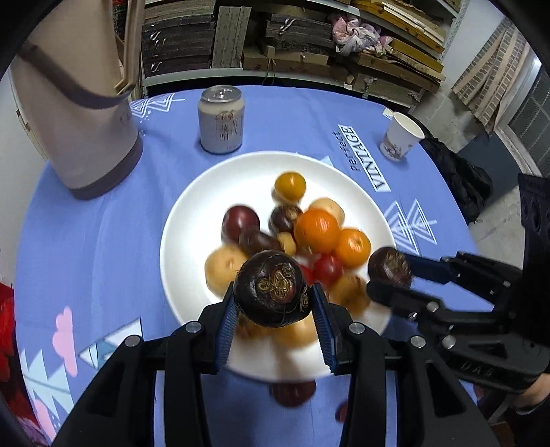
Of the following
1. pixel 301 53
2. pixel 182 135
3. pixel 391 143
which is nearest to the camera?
pixel 182 135

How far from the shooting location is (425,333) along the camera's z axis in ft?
0.281

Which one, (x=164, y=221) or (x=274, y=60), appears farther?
(x=274, y=60)

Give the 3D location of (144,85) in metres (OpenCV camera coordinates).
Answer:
(-0.741, -0.834, 0.794)

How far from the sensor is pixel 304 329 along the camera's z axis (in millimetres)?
167

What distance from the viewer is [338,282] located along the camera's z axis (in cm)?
19.5

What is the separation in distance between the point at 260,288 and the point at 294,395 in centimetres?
12.1

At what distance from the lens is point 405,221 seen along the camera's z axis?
29.3cm

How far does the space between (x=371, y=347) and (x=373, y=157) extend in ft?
1.215

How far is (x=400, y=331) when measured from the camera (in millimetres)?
212

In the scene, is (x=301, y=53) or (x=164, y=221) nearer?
(x=164, y=221)

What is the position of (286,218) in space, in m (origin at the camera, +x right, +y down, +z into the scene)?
(0.011, -0.016, 0.222)

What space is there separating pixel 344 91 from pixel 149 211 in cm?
134.9

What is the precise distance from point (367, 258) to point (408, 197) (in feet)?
0.653

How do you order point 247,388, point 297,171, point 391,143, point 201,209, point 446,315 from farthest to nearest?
point 391,143 → point 297,171 → point 201,209 → point 247,388 → point 446,315

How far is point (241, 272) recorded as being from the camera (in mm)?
105

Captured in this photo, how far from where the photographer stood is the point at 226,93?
8.91 inches

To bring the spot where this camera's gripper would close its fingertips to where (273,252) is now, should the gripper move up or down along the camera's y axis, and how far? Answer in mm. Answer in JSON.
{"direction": "up", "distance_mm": 25}

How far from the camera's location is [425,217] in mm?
309

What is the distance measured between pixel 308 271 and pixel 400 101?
1525mm

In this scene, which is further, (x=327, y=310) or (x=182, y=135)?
(x=182, y=135)

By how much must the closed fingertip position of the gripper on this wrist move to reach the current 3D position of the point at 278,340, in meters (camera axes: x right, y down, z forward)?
(0.003, 0.061, 0.042)

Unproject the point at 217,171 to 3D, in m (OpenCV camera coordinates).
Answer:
(-0.068, -0.074, 0.233)

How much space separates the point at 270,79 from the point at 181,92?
0.853 meters

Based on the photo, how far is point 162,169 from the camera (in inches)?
10.35

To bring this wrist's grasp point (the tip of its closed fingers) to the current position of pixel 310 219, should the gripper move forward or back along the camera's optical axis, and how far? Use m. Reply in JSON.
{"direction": "forward", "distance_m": 0.060}

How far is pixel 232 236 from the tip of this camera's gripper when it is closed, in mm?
87
